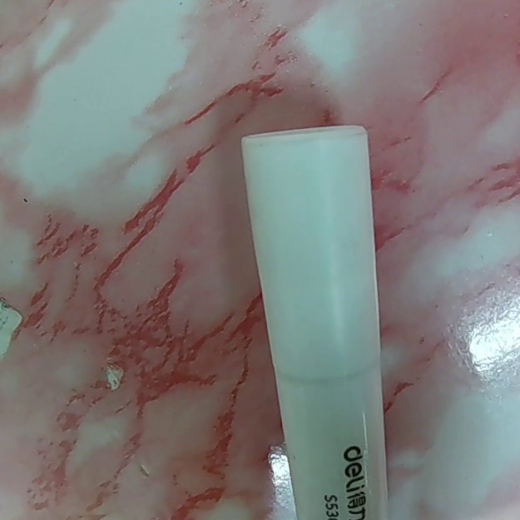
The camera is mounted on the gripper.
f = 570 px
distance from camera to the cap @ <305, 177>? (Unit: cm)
6.2 cm.

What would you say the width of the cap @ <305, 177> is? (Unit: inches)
0.6 in.

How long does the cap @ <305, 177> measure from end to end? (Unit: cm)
3.1 cm.

